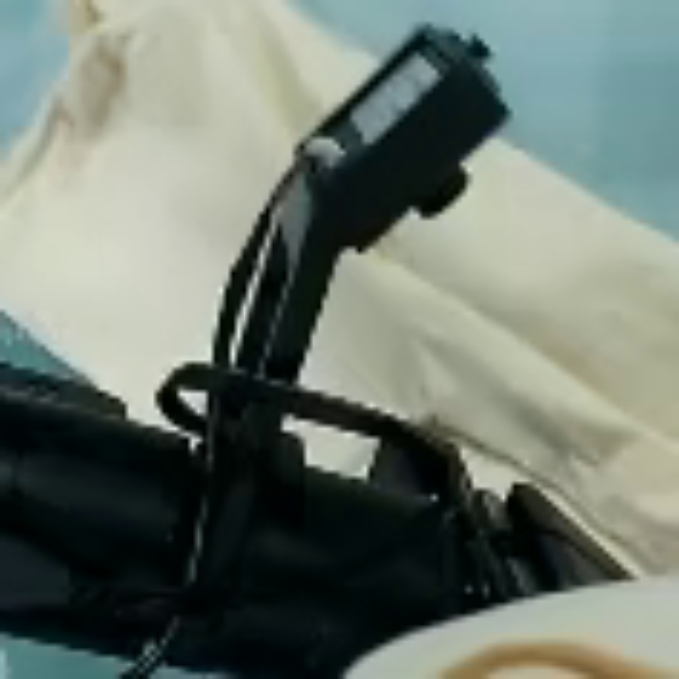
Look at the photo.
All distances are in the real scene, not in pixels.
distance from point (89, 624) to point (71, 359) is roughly 259 mm
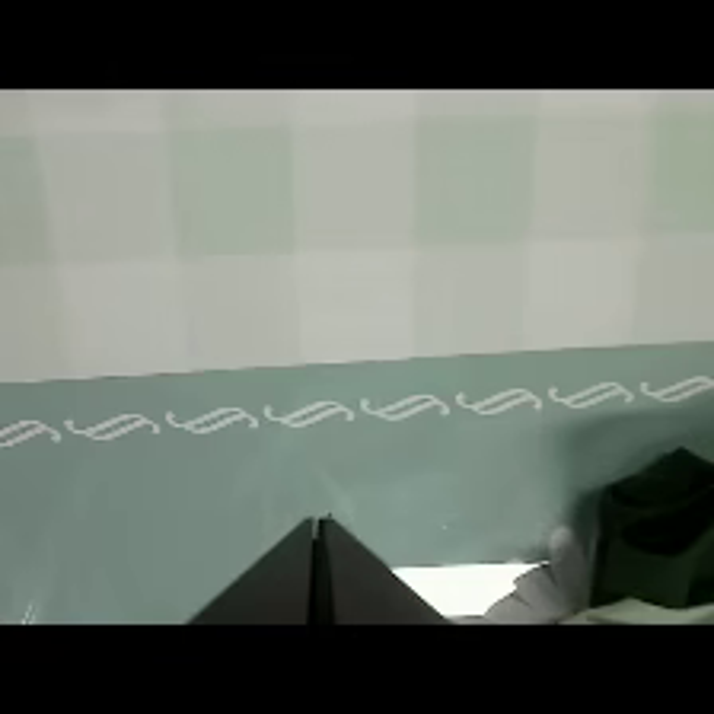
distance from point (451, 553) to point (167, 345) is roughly 151 mm
